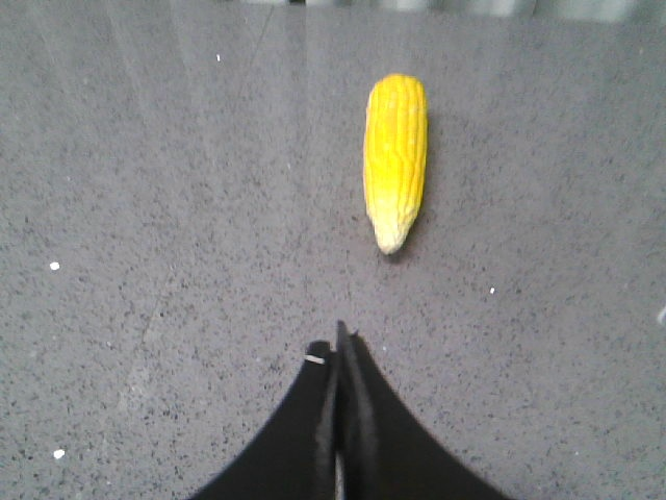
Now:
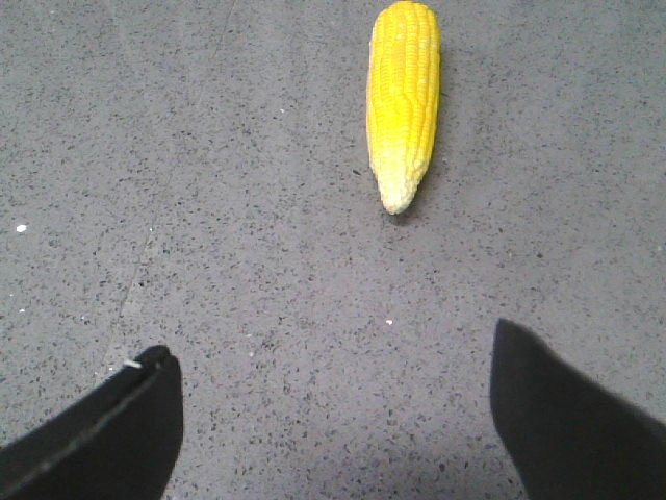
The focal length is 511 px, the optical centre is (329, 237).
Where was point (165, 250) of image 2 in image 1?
[184, 285]
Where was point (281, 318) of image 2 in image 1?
[287, 344]
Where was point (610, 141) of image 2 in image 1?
[580, 193]
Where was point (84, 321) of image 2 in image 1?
[110, 346]
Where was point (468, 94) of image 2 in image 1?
[453, 152]
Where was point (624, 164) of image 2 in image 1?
[593, 213]
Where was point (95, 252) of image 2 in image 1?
[120, 287]
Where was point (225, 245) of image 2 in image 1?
[237, 281]
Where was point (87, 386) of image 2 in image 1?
[112, 404]
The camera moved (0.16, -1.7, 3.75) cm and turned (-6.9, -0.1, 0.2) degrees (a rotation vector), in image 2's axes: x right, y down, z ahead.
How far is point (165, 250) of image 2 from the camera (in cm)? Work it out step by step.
In image 1: (184, 285)
Lens distortion: small
Without the rotation = (184, 285) rotated by (6.9, 0.1, -0.2) degrees = (186, 224)
Disparity in y = 224 − 250 = -26 px
Pixels from centre = 224 − 237 = -13 px
Depth = (focal length × move down − pixels from centre × move ahead) / disparity = (511 × (-1.7) − (-13) × 3.75) / (-26) = (-868.7 − (-48.75)) / (-26) = -819.95 / (-26) = 31.5 cm
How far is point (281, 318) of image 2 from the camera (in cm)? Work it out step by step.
In image 1: (287, 344)
Lens distortion: small
Without the rotation = (287, 344) rotated by (6.9, 0.1, -0.2) degrees = (289, 281)
Disparity in y = 281 − 318 = -37 px
Pixels from centre = 281 − 237 = 44 px
Depth = (focal length × move down − pixels from centre × move ahead) / disparity = (511 × (-1.7) − 44 × 3.75) / (-37) = (-868.7 − 165) / (-37) = -1033.7 / (-37) = 27.9 cm
